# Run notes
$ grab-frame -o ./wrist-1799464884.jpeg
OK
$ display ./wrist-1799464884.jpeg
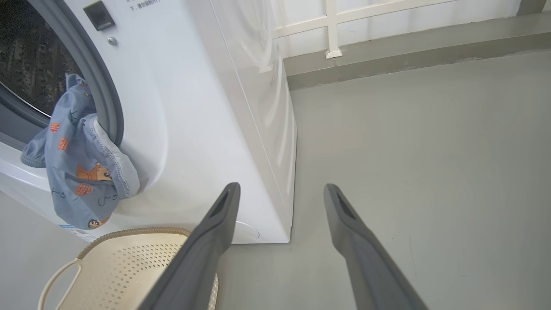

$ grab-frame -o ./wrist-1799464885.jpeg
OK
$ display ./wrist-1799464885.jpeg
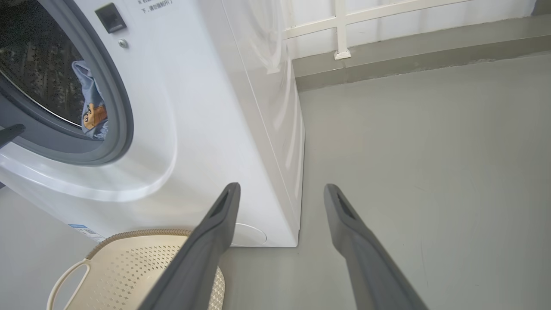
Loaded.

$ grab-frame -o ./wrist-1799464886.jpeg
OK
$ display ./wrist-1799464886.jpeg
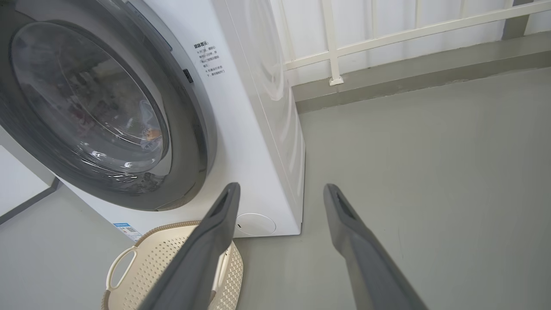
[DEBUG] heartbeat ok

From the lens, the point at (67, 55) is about 12.0 inches away.
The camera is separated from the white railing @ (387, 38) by 36.0 inches.
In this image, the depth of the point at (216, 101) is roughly 12.5 inches.
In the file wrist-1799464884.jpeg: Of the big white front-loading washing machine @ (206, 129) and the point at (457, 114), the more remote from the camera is the point at (457, 114).
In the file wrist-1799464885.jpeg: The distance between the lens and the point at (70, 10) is 7.0 inches.
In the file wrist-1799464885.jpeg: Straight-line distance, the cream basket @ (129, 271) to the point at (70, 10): 19.0 inches.
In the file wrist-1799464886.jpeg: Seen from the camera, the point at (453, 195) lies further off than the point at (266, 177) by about 3.1 inches.
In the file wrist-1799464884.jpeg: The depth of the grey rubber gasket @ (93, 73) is 8.5 inches.
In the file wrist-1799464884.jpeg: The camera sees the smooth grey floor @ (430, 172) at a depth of 17.7 inches.
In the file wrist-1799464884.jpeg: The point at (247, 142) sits 9.7 inches from the camera.
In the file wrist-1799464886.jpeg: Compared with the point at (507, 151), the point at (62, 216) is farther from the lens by 16.0 inches.
